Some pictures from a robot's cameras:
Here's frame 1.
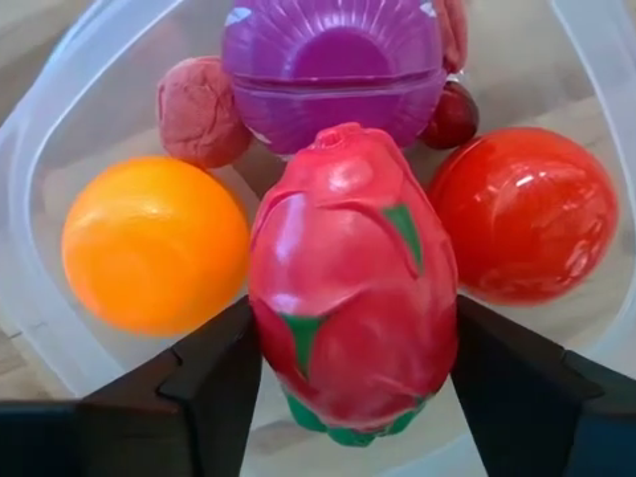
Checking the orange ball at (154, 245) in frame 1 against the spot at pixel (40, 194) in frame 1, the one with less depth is the orange ball at (154, 245) in frame 1.
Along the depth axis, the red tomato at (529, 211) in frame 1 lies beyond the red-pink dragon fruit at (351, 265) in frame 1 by 25 mm.
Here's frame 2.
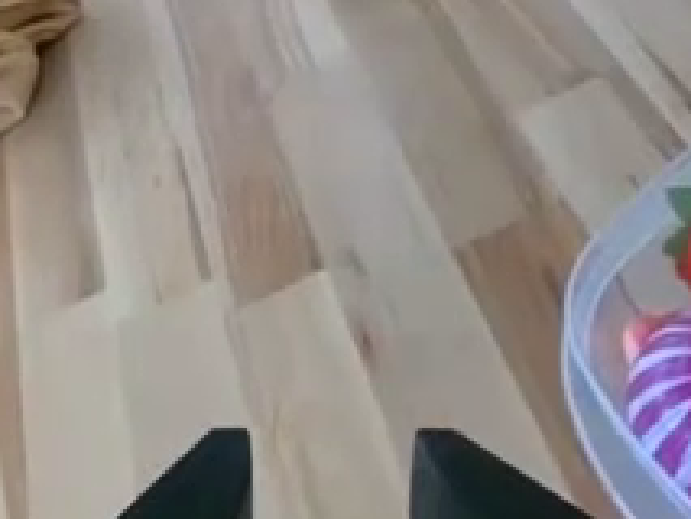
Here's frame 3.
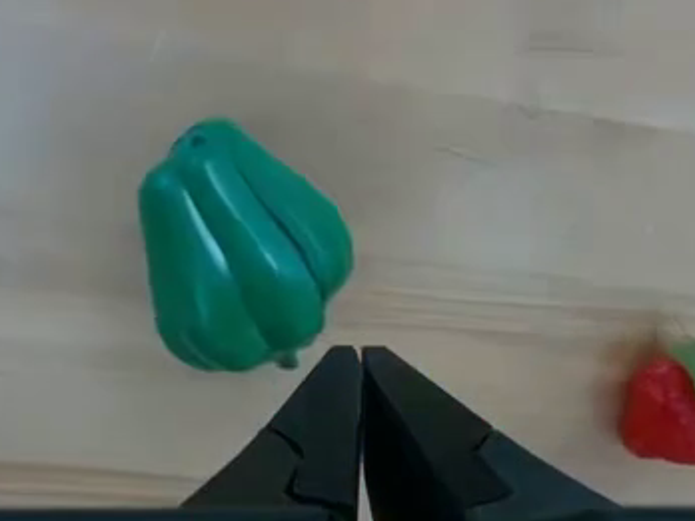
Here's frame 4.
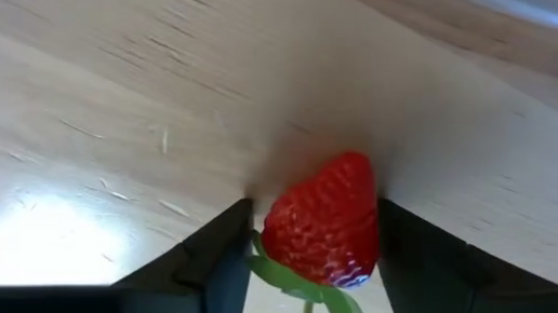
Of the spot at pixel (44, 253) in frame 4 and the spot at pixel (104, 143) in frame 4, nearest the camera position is the spot at pixel (104, 143) in frame 4.
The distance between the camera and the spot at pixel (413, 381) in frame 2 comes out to 343 mm.
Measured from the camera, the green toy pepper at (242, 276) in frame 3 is 131 mm away.
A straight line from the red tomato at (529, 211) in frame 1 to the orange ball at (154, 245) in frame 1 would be 94 mm long.
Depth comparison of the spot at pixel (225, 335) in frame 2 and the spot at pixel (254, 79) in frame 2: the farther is the spot at pixel (254, 79) in frame 2.
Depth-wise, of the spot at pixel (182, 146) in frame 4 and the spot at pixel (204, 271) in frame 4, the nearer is the spot at pixel (204, 271) in frame 4.
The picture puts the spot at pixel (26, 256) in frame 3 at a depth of 160 mm.
